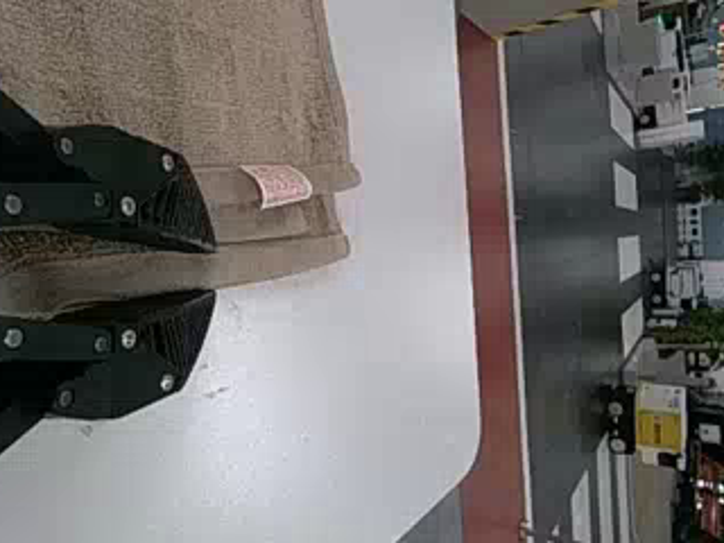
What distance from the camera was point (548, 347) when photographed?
11.455ft

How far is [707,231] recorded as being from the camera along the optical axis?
12397mm

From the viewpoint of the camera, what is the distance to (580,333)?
420.8cm

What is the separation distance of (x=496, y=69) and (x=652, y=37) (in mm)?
4156

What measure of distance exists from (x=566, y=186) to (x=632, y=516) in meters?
4.152

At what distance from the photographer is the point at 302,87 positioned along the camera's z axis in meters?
0.256

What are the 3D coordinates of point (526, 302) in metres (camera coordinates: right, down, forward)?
(1.070, 0.199, 3.158)

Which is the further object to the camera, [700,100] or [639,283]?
[700,100]

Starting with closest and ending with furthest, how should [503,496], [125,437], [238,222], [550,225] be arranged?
[125,437] < [238,222] < [503,496] < [550,225]

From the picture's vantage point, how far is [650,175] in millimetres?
8550

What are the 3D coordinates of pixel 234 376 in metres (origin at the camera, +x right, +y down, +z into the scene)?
(-0.059, 0.049, 0.230)

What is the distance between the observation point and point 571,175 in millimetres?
4173

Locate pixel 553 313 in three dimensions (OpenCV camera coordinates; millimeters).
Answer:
(1423, 311, 3594)

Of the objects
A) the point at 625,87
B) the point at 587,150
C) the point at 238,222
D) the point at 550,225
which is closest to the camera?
the point at 238,222

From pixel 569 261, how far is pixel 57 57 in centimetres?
427.9

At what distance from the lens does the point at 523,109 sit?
10.643 feet

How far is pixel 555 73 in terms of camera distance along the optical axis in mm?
3880

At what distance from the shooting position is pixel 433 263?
38.4cm

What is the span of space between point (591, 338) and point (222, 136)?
16.156 ft

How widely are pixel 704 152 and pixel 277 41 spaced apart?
1497.7 cm

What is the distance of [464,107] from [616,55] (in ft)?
14.633

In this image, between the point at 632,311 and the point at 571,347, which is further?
the point at 632,311

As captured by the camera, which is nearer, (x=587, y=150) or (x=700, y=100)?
(x=587, y=150)
